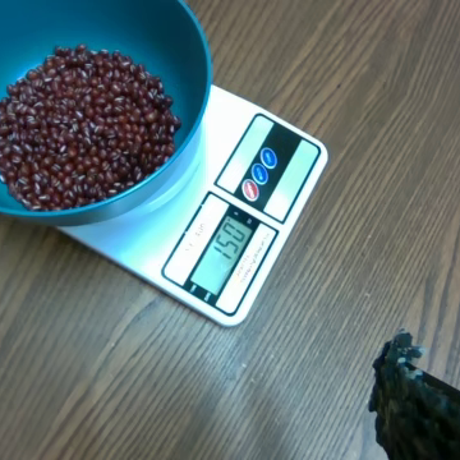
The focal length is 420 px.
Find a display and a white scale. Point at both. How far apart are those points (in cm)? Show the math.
Display: at (219, 261), depth ≈ 27.5 cm
White scale: at (198, 240), depth ≈ 27.7 cm
Difference in the image plane ≈ 1.9 cm
Depth difference = 27.7 - 27.5 = 0.2 cm
Total distance = √(difference in the image plane² + depth difference²) = √(1.9² + 0.2²) = 1.9 cm
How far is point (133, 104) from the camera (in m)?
0.271
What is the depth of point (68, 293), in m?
0.288
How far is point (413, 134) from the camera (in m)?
0.322
